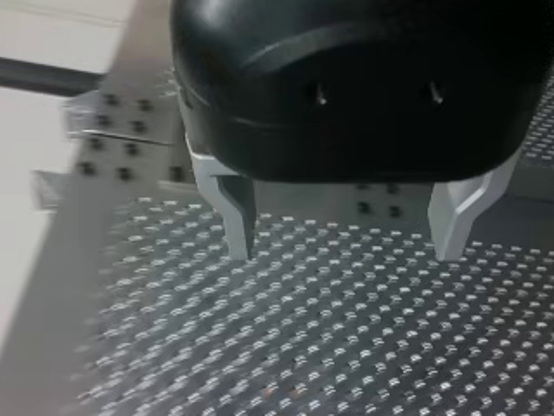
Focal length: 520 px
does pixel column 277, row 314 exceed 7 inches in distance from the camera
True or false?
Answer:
True.
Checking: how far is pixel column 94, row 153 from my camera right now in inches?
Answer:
Around 18.1 inches.
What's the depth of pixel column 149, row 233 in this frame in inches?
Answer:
Pixel column 149, row 233 sits about 16.5 inches away.
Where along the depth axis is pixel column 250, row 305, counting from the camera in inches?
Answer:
Depth: 15.5 inches.
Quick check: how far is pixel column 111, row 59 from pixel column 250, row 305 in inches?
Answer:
That's roughly 12.0 inches.
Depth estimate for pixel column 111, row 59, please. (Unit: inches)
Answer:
The depth is 21.4 inches.
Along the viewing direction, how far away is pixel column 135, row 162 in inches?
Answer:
Roughly 18.2 inches from the viewpoint.
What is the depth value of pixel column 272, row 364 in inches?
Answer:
Pixel column 272, row 364 sits about 14.4 inches away.
